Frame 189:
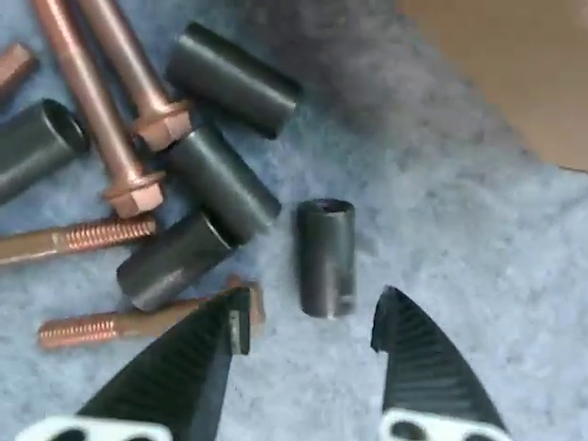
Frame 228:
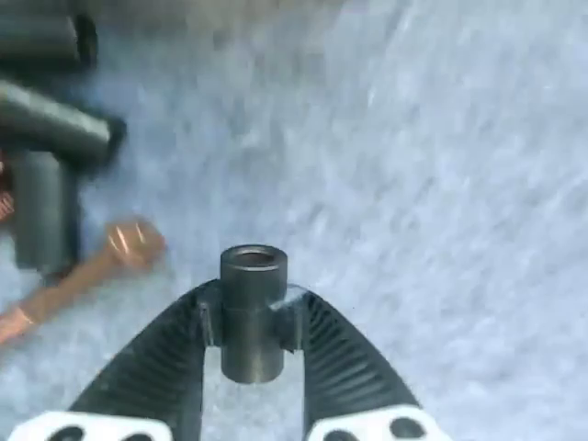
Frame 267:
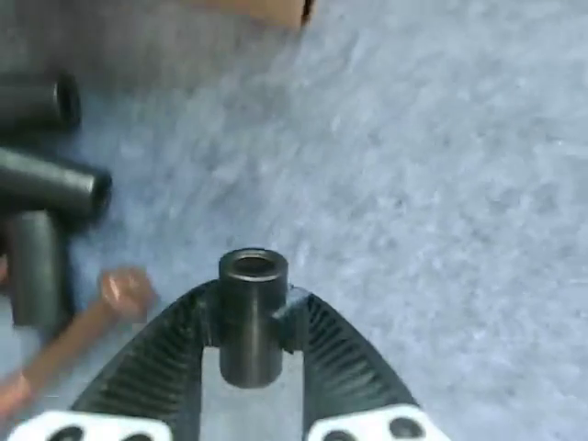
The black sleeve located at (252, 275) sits 11 cm from the camera.
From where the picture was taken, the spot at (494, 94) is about 15 cm away.
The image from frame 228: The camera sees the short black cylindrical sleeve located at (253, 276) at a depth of 11 cm.
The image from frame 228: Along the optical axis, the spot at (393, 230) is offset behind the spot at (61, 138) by 3 cm.
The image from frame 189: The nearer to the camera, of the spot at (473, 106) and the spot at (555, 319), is the spot at (473, 106).
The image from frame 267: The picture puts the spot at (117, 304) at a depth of 13 cm.
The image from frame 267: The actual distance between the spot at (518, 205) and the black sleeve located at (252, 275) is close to 11 cm.
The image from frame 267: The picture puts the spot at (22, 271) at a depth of 13 cm.
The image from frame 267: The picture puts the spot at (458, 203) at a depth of 15 cm.
